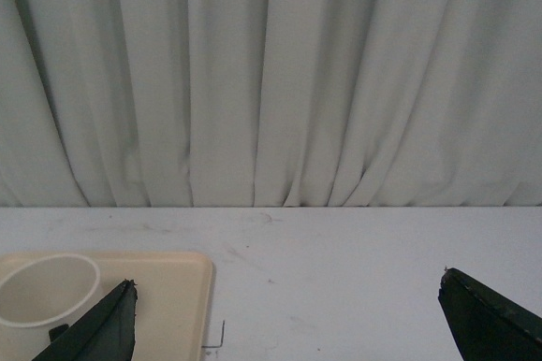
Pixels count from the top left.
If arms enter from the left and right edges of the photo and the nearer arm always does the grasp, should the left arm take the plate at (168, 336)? Yes
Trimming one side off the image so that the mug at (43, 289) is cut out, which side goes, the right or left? Left
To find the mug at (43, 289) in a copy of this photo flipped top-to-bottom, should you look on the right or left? Left
